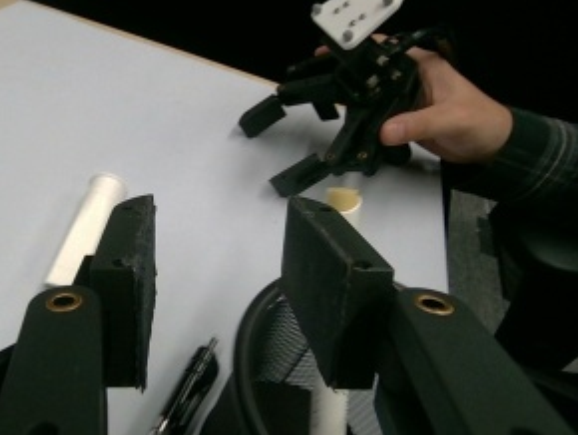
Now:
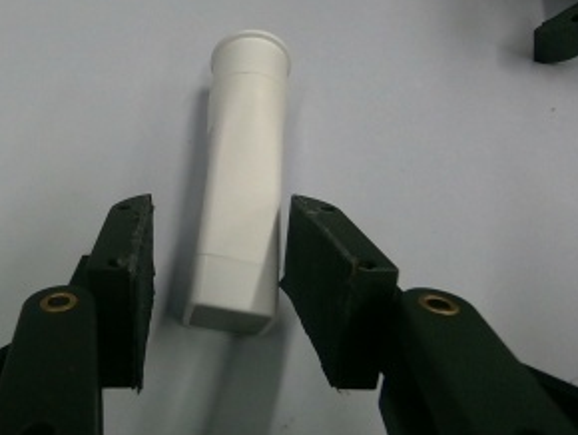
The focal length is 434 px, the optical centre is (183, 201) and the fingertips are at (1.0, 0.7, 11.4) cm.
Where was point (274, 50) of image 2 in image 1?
[114, 183]
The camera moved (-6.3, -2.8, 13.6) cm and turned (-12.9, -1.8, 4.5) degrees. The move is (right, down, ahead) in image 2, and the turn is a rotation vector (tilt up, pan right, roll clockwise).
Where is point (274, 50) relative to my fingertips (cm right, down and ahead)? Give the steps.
Match in image 1: (114, 183)
Lens distortion: small
With the camera's turn undone = (114, 183) rotated by (12.9, 1.8, -4.5) degrees = (121, 88)
Shift in x = 121 - 274 = -153 px
Pixels from centre = 121 - 183 = -62 px
Depth = (focal length * move right - pixels from centre * move ahead) / shift = (434 * (-6.3) - (-62) * 13.6) / (-153) = (-2734.2 - (-843.2)) / (-153) = -1891 / (-153) = 12.4 cm
Right of the camera = (x - centre x) * depth / focal length = (274 - 183) * 12.4 / 434 = 2.6 cm
Down from the camera = (y - centre y) * depth / focal length = (50 - 201) * 12.4 / 434 = -4.3 cm
Offset = (right, down, depth) - fingertips = (2.6, -4.3, 12.4) - (1.0, 0.7, 11.4) = (1.6, -5.0, 1.0) cm
Would the fingertips close on that exact spot? no
